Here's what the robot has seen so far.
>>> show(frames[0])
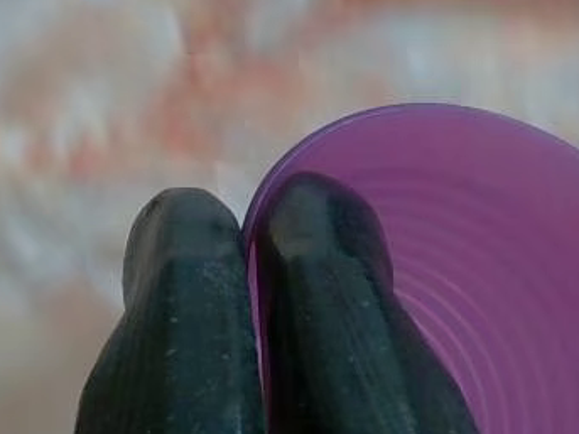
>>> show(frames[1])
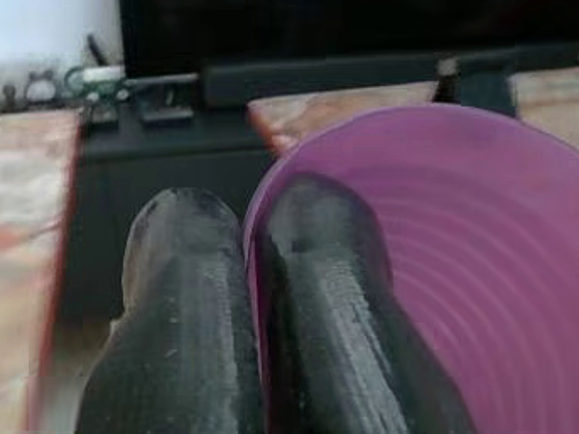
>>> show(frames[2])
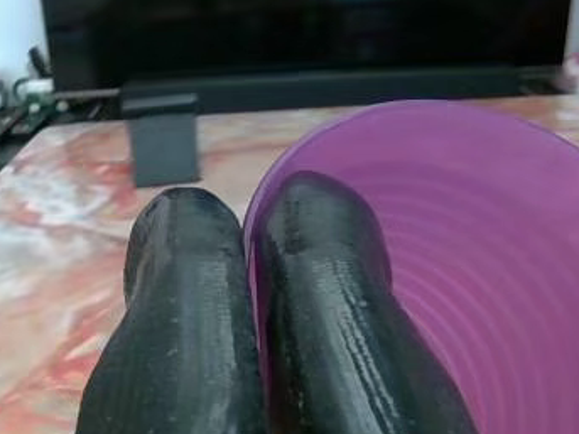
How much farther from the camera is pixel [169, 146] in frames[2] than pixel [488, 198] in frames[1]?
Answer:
52.5 cm.
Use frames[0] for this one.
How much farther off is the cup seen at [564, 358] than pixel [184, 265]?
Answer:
5.7 cm.
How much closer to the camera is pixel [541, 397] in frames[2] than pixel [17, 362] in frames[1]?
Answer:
22.7 cm.
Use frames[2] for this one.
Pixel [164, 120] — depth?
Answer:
64.8 cm.
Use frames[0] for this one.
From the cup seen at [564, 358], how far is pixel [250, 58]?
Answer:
26.7 cm.
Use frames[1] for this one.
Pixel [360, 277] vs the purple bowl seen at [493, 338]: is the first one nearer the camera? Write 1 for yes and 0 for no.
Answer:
1
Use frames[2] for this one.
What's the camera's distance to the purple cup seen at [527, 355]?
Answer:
13.5 cm.
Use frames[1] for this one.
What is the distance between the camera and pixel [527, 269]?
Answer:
12.7 cm.
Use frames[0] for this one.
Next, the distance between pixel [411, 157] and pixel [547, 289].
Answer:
3.4 cm.
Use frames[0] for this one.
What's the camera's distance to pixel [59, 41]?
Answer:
33.3 cm.
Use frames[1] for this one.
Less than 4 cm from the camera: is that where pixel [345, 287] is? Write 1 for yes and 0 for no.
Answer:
0
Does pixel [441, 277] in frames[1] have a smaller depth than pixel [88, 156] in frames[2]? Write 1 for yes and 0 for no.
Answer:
1
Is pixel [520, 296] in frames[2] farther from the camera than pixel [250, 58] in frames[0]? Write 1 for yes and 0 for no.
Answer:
0
